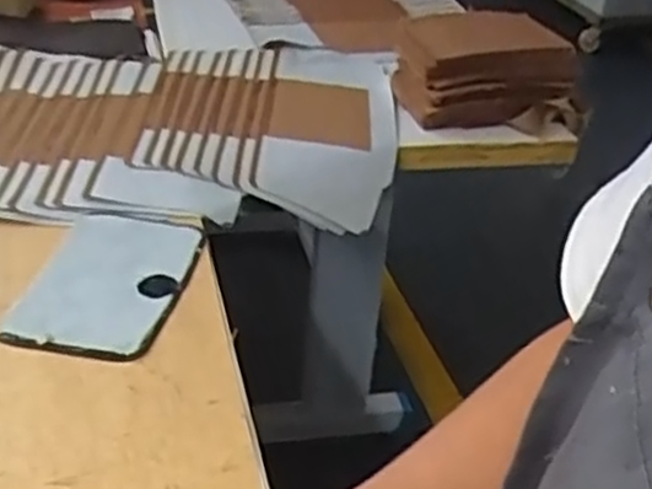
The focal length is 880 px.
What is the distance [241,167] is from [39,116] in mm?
303

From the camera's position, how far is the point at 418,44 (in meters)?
1.121

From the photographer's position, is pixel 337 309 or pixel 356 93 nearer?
pixel 356 93

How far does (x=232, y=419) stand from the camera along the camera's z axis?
0.688 metres

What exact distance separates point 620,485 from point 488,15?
1.041 metres

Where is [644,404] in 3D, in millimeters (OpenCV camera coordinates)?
(72, 36, 200)

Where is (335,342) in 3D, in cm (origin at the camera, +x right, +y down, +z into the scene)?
(1.7, 17.1, 153.8)

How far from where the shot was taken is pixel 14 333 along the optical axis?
2.503ft

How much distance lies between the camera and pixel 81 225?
2.970ft

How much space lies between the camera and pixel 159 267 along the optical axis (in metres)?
0.858

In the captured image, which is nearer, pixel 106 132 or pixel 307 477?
pixel 106 132

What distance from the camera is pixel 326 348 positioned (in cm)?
153.5

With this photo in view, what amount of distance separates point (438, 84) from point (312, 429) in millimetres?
736

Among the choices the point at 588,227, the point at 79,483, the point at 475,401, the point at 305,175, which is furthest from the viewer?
the point at 305,175

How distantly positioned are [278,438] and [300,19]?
72.9cm

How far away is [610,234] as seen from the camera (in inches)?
13.40

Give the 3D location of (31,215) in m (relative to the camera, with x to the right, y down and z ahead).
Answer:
(-0.308, -0.030, 0.917)

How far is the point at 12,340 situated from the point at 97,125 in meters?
0.422

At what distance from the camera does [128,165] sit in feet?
3.293

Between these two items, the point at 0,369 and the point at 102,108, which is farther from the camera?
the point at 102,108

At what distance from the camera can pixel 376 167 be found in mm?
1101

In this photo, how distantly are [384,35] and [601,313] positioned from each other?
1195 millimetres

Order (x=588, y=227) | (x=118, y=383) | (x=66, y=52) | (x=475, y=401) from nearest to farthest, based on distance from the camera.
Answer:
(x=588, y=227)
(x=475, y=401)
(x=118, y=383)
(x=66, y=52)
